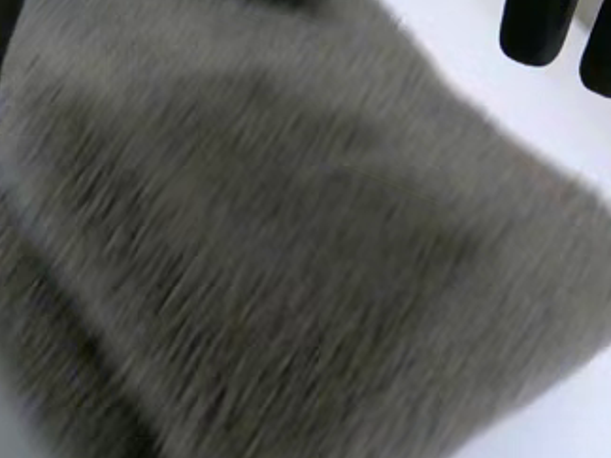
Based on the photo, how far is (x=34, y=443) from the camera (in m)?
0.150

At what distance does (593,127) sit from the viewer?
47.0 cm

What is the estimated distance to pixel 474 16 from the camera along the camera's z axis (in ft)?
1.563

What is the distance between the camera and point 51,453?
148mm

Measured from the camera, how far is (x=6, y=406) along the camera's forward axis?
0.152 meters

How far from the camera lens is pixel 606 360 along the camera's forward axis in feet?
0.938

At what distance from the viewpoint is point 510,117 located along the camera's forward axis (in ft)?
1.336
